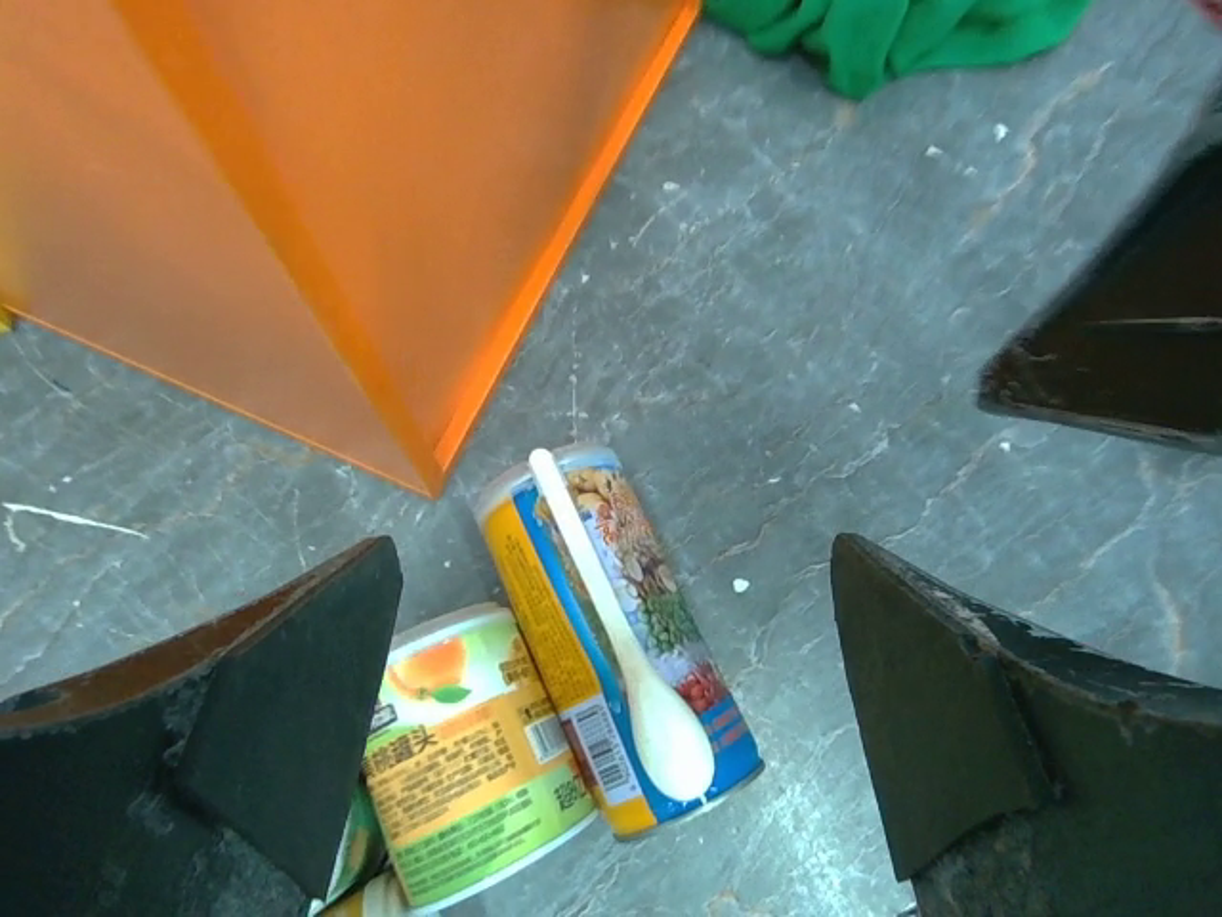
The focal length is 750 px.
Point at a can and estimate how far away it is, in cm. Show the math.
Pixel: (472, 774)
Endpoints: (410, 631), (509, 873)
Apparent size = √((509 - 410)² + (873 - 631)²) = 261 px
Physical size ≈ 8.6 cm
Distance = focal length · physical size / apparent size = 750 · 8.6 / 261 = 24.7 cm
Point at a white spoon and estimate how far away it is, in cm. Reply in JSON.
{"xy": [673, 740], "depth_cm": 24.9}
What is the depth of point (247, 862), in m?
0.090
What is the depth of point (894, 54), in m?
0.433
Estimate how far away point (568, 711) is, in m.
0.280
